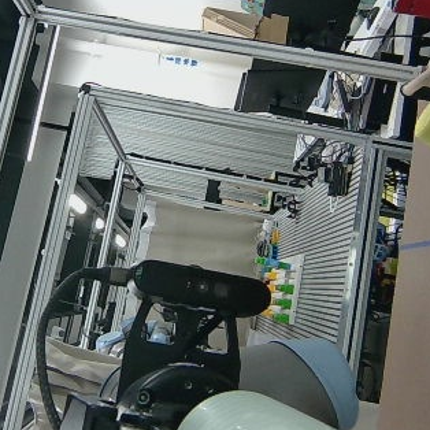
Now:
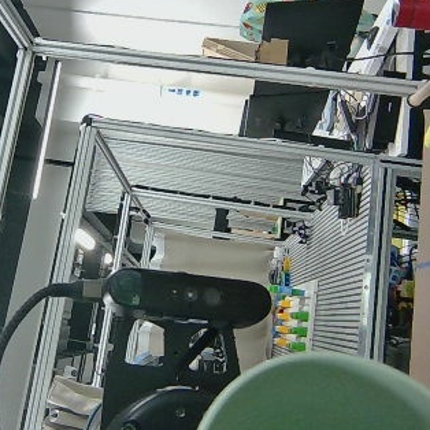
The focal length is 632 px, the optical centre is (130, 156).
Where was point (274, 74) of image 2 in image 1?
[273, 53]
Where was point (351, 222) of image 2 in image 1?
[340, 200]
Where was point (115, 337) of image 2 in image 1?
moved
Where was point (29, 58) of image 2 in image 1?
[31, 25]
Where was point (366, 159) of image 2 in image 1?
[358, 139]
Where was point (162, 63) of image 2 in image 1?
[163, 37]
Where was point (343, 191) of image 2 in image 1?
[334, 169]
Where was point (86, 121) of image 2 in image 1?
[85, 89]
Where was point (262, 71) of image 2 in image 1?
[261, 50]
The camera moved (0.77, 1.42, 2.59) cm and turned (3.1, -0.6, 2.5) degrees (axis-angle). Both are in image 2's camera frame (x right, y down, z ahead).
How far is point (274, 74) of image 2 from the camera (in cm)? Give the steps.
Match in image 1: (273, 53)
Lens distortion: small
Corrected for the turn = (273, 53) rotated by (-3.1, 0.6, -2.5) degrees = (275, 81)
Disparity in y = 81 - 74 = 7 px, too small to triangulate
Estimated depth ~ 141.1 cm
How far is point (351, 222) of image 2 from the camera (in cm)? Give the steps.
Match in image 1: (340, 200)
Lens distortion: small
Corrected for the turn = (340, 200) rotated by (-3.1, 0.6, -2.5) degrees = (351, 225)
Disparity in y = 225 - 222 = 3 px, too small to triangulate
Estimated depth ~ 215.1 cm
